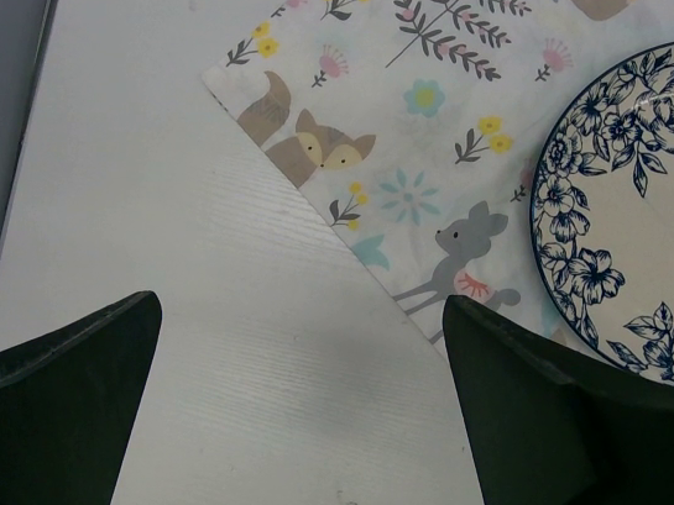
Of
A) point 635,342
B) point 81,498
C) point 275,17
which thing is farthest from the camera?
point 275,17

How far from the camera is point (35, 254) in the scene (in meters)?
0.337

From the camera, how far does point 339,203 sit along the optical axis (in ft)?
1.072

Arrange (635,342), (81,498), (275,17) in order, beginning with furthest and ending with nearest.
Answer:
(275,17)
(635,342)
(81,498)

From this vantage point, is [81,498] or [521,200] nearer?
[81,498]

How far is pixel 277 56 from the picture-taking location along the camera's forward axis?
329 mm

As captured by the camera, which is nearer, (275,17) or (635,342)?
(635,342)

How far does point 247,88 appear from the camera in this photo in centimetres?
33.0

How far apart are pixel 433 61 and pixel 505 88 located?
0.166 ft

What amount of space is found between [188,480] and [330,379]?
12.3 centimetres

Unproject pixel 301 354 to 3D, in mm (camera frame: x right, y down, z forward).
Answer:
(-24, 69, 328)

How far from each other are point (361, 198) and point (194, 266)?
0.406 feet

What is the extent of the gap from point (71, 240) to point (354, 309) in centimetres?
20.7

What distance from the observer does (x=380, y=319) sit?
0.325 metres

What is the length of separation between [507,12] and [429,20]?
2.03 inches

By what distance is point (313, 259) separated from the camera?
1.075ft

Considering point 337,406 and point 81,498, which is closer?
point 81,498

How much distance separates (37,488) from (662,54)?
14.56 inches

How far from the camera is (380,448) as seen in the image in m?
0.325

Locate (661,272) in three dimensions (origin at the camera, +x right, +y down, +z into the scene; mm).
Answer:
(206, 13, 312)

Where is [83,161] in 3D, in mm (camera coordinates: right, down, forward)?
(-181, -65, 336)

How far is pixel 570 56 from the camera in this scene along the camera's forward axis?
0.320m

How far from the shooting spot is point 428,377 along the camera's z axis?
1.063 feet
